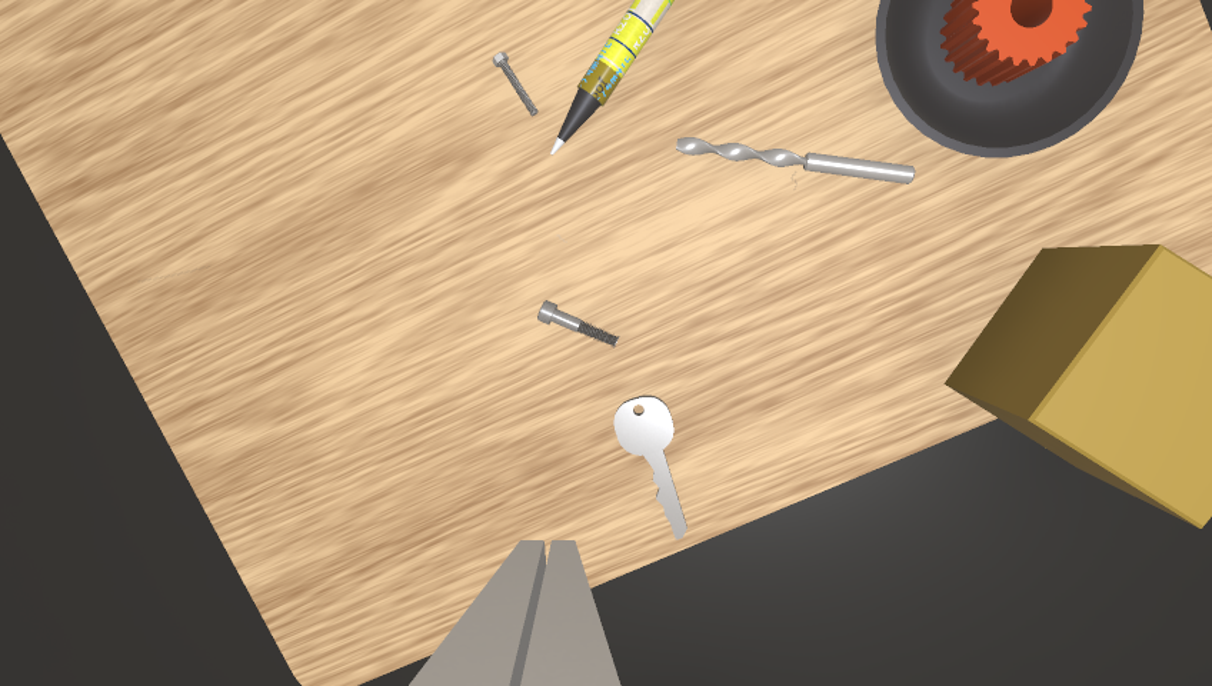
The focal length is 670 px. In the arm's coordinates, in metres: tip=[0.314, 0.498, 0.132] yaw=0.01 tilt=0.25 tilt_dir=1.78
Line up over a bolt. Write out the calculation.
Bolt: pixel (573, 323)
Spot straight below the gripper: (617, 379)
Offset right in the image ≈ -0.015 m
Offset up in the image ≈ 0.021 m
Image right, in the arm's axes = (cos(yaw), sin(yaw)) = (cos(0.01), sin(0.01)) = (1.000, 0.010)
Image up, in the arm's axes = (-sin(yaw), cos(yaw)) = (-0.010, 1.000)
Move = offset right * image right + offset up * image up = -0.015 * (1.000, 0.010) + 0.021 * (-0.010, 1.000) = (-0.015, 0.021) m
New position = tip + move = (0.314, 0.498) + (-0.015, 0.021) = (0.299, 0.519) m
Length of the move = sqrt((-0.015)^2 + 0.021^2) = 0.026 m
Lined up already (within 0.02 m)? 0.026 >= 0.02, so no
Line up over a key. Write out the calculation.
Key: pixel (651, 445)
Spot straight below the gripper: (617, 379)
Offset right in the image ≈ 0.012 m
Offset up in the image ≈ -0.022 m
Image right, in the arm's axes = (cos(yaw), sin(yaw)) = (cos(0.01), sin(0.01)) = (1.000, 0.010)
Image up, in the arm's axes = (-sin(yaw), cos(yaw)) = (-0.010, 1.000)
Move = offset right * image right + offset up * image up = 0.012 * (1.000, 0.010) + (-0.022) * (-0.010, 1.000) = (0.012, -0.022) m
New position = tip + move = (0.314, 0.498) + (0.012, -0.022) = (0.326, 0.476) m
Length of the move = sqrt(0.012^2 + (-0.022)^2) = 0.025 m
Lined up already (within 0.02 m)? 0.025 >= 0.02, so no
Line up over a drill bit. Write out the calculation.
Drill bit: pixel (808, 160)
Spot straight below the gripper: (617, 379)
Offset right in the image ≈ 0.064 m
Offset up in the image ≈ 0.074 m
Image right, in the arm's axes = (cos(yaw), sin(yaw)) = (cos(0.01), sin(0.01)) = (1.000, 0.010)
Image up, in the arm's axes = (-sin(yaw), cos(yaw)) = (-0.010, 1.000)
Move = offset right * image right + offset up * image up = 0.064 * (1.000, 0.010) + 0.074 * (-0.010, 1.000) = (0.063, 0.075) m
New position = tip + move = (0.314, 0.498) + (0.063, 0.075) = (0.377, 0.573) m
Length of the move = sqrt(0.063^2 + 0.075^2) = 0.098 m
Lined up already (within 0.02 m)? 0.098 >= 0.02, so no
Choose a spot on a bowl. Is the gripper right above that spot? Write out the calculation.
Bowl: pixel (1014, 103)
Spot straight below the gripper: (617, 379)
Offset right in the image ≈ 0.128 m
Offset up in the image ≈ 0.091 m
Image right, in the arm's axes = (cos(yaw), sin(yaw)) = (cos(0.01), sin(0.01)) = (1.000, 0.010)
Image up, in the arm's axes = (-sin(yaw), cos(yaw)) = (-0.010, 1.000)
Move = offset right * image right + offset up * image up = 0.128 * (1.000, 0.010) + 0.091 * (-0.010, 1.000) = (0.127, 0.092) m
New position = tip + move = (0.314, 0.498) + (0.127, 0.092) = (0.441, 0.590) m
Length of the move = sqrt(0.127^2 + 0.092^2) = 0.157 m
Lined up (within 0.02 m)? 0.157 >= 0.02, so no
